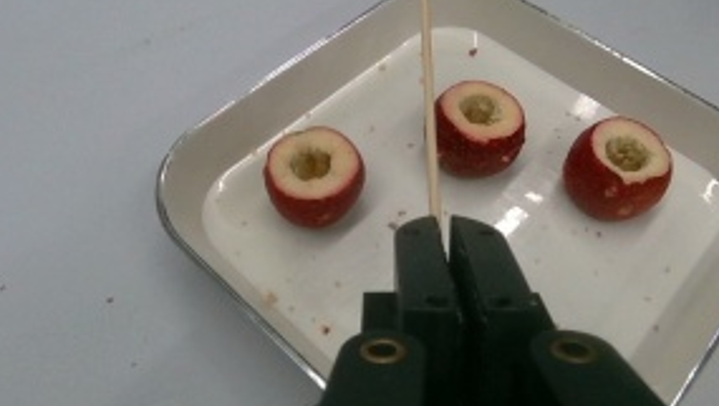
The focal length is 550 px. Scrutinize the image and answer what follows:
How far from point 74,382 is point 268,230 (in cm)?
6.6

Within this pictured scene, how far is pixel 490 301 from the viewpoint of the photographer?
75 millimetres

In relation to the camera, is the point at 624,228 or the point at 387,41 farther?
the point at 387,41

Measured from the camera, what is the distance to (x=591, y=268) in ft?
0.526

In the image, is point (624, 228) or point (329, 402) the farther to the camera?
point (624, 228)

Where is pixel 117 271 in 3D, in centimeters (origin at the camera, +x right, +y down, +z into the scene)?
(-7.2, 2.0, 16.5)

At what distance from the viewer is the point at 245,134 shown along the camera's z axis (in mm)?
183

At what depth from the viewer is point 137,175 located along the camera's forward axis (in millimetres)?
185

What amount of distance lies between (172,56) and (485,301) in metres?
0.182

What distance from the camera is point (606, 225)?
169mm

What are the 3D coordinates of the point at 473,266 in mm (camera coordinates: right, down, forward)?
(18, 10, 83)

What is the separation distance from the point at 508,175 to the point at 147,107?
129 mm

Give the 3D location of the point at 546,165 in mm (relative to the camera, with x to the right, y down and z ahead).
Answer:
(63, -13, 182)

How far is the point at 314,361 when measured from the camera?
0.142m

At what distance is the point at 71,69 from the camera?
0.213 metres

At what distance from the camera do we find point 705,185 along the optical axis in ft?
0.580

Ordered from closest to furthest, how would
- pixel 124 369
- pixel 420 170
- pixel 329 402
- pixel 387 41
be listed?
pixel 329 402
pixel 124 369
pixel 420 170
pixel 387 41

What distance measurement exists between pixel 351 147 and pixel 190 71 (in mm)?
85

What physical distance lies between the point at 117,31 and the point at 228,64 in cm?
5.0

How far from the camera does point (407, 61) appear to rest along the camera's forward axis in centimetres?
21.0

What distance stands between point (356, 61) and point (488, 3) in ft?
0.186

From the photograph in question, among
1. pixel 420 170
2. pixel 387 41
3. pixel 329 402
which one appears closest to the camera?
pixel 329 402

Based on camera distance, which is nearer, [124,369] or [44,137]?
[124,369]
